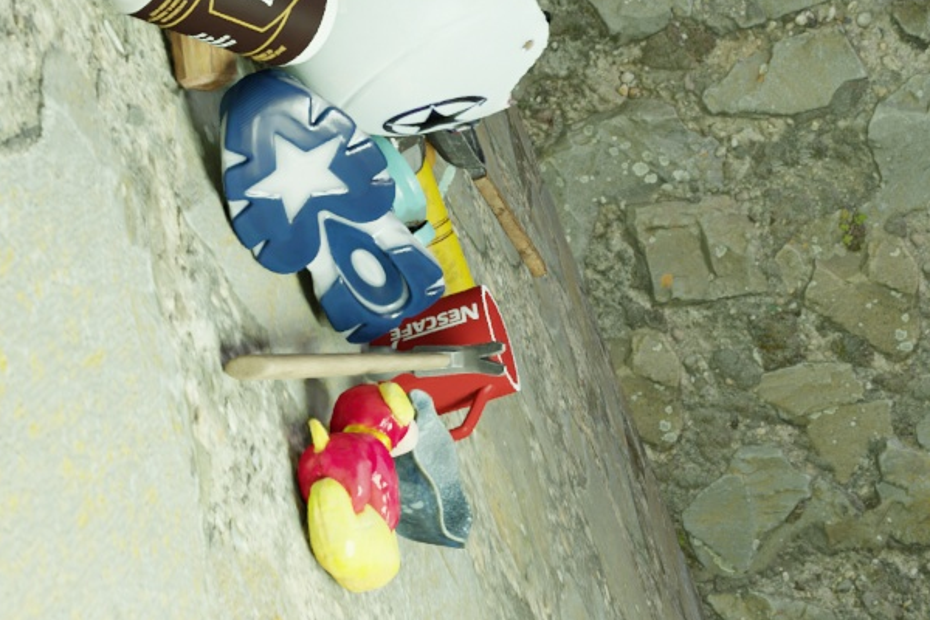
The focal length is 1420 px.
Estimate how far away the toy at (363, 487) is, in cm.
85.8
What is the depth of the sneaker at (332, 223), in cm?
96.4
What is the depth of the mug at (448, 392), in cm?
111.4
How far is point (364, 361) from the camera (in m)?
0.91
